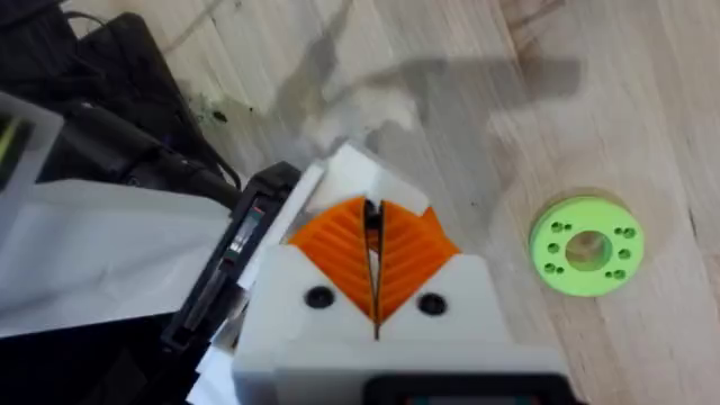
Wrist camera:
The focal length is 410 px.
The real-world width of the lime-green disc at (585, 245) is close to 9.1 centimetres.
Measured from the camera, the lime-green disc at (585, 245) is 36.8 centimetres away.
